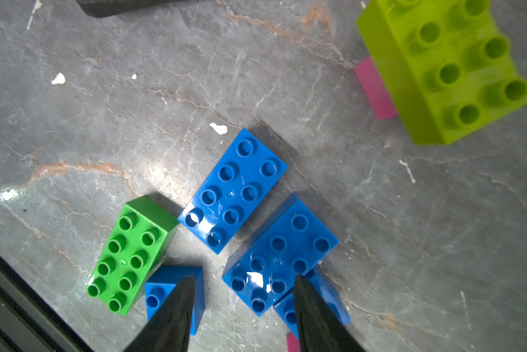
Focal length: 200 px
tool tip to the green brick at (132,256) - 7.4 cm
